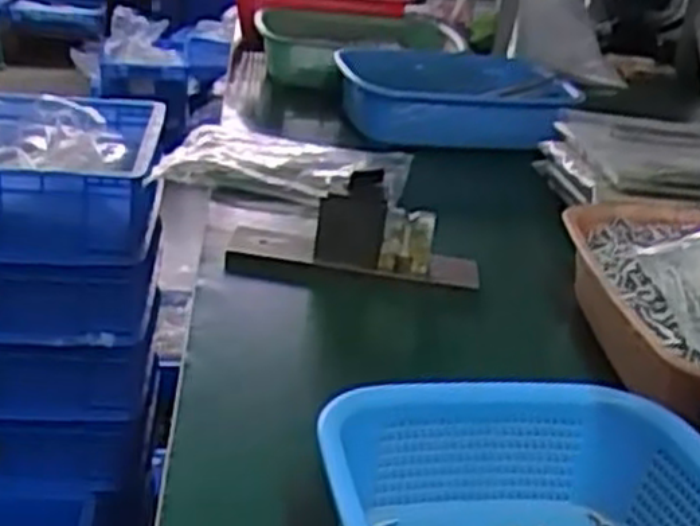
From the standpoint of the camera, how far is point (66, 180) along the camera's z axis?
106.5 centimetres

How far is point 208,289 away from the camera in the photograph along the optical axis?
78.2 centimetres

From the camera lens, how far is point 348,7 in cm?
153.4

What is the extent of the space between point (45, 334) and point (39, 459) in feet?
0.60

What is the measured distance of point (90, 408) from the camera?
3.872 ft

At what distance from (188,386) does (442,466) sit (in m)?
0.19

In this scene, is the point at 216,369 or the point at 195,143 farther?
the point at 195,143

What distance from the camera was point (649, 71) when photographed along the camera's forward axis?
59.76 inches

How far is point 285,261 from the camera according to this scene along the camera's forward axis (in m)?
0.83

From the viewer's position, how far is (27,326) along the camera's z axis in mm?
1116

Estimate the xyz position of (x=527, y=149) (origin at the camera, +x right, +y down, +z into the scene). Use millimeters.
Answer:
(203, -130, 1148)

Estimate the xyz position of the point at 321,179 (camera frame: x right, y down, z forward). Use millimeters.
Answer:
(-29, -83, 986)

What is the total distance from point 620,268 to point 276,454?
29.5 cm

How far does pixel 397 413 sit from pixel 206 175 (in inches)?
20.83

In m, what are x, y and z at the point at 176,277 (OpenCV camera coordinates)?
(-0.433, 0.037, 2.455)

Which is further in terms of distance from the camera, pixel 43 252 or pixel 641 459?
pixel 43 252

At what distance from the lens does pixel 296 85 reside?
1.36 m

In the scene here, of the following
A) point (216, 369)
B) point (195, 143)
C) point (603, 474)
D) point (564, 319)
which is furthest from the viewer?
point (195, 143)

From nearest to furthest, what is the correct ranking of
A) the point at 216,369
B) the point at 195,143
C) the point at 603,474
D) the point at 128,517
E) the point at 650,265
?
the point at 650,265 → the point at 603,474 → the point at 216,369 → the point at 195,143 → the point at 128,517

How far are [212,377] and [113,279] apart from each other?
484 mm

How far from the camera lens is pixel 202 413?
63.7 centimetres

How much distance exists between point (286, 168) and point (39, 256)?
31.2cm
